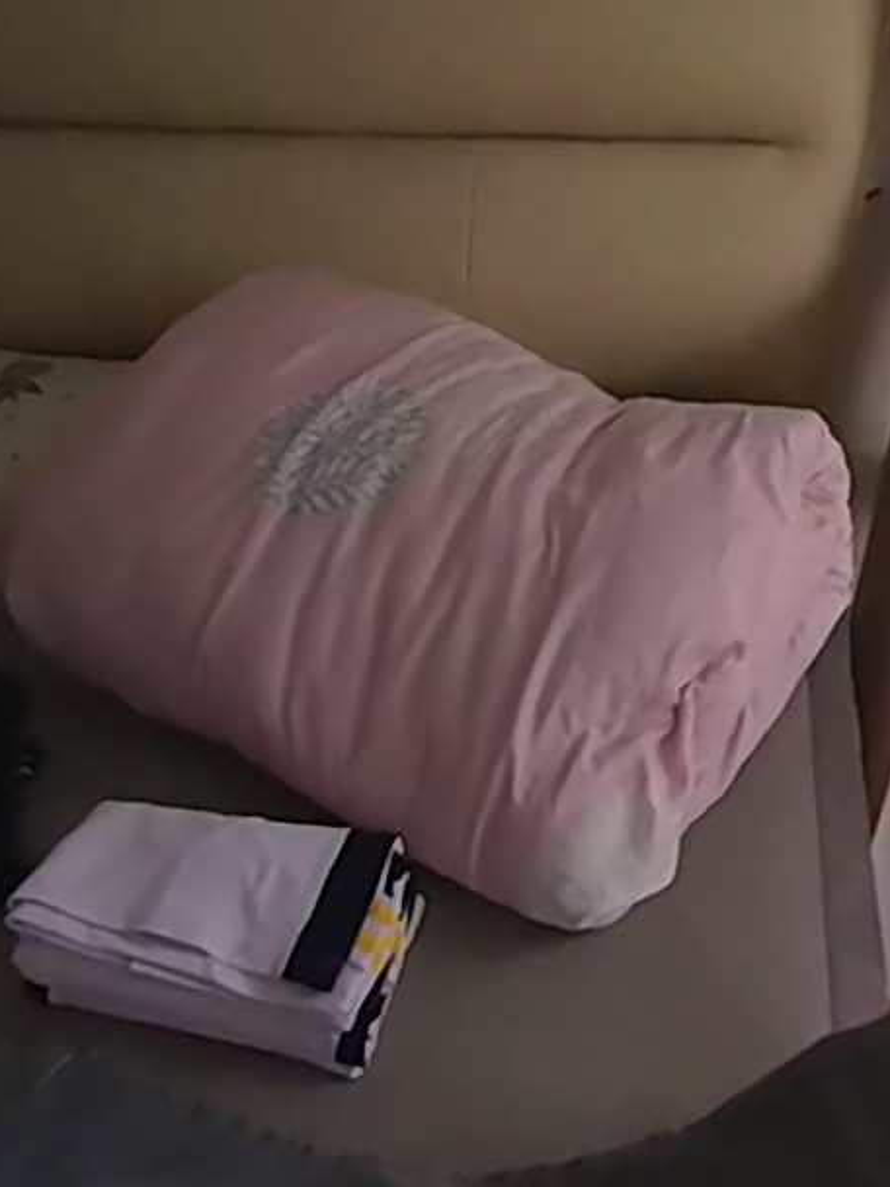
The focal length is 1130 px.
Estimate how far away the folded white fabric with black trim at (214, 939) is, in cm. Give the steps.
Edges: (32, 871), (404, 966)
Actual span ≈ 26.7 cm
Span in the image = √((404 − 32)² + (966 − 871)²) = 384 px
Depth = focal length × actual span / span in the image = 1130 × 26.7 / 384 = 78.6 cm
